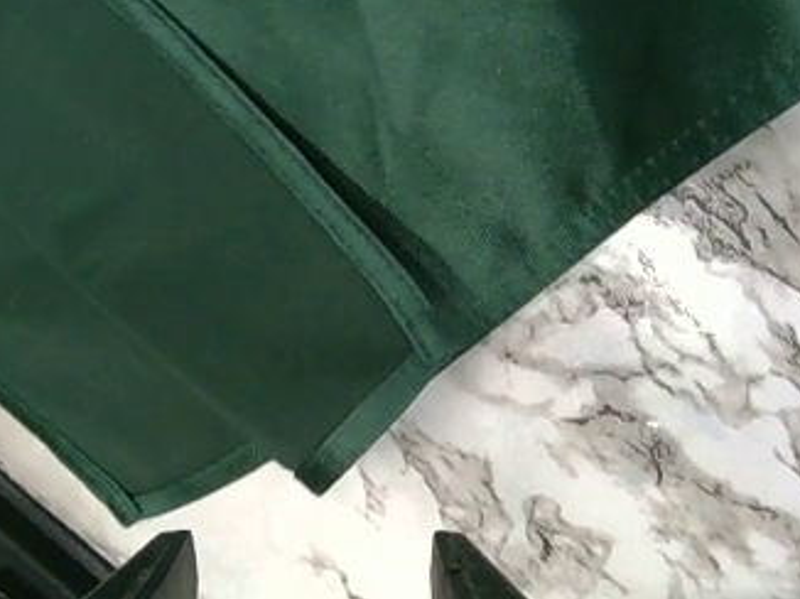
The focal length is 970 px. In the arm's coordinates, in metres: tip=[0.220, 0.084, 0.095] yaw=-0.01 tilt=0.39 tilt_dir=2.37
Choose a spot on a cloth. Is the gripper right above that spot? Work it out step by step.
Cloth: pixel (204, 128)
Where the gripper would land: (413, 343)
Error right in the picture ≈ -0.048 m
Error up in the picture ≈ 0.038 m
Picture right, in the arm's axes = (cos(yaw), sin(yaw)) = (cos(-0.01), sin(-0.01)) = (1.000, -0.010)
Picture up, in the arm's axes = (-sin(yaw), cos(yaw)) = (0.010, 1.000)
Move = error right * picture right + error up * picture up = -0.048 * (1.000, -0.010) + 0.038 * (0.010, 1.000) = (-0.048, 0.038) m
Goal = tip + move = (0.220, 0.084) + (-0.048, 0.038) = (0.172, 0.122) m
Length of the move = sqrt((-0.048)^2 + 0.038^2) = 0.061 m
Lined up (within 0.02 m)? 0.061 >= 0.02, so no
